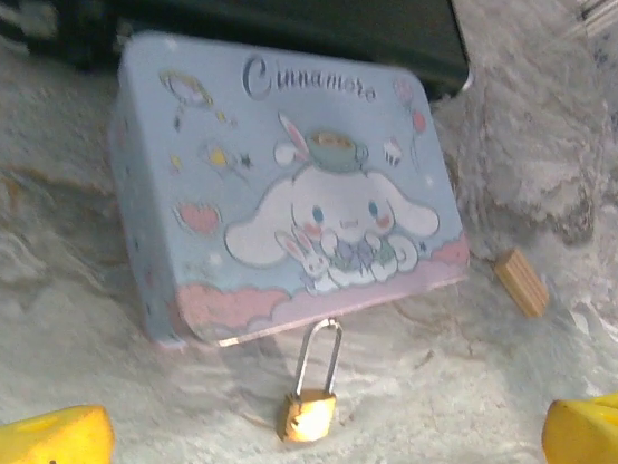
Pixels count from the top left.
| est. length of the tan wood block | 67 mm |
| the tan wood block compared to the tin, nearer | the tin |
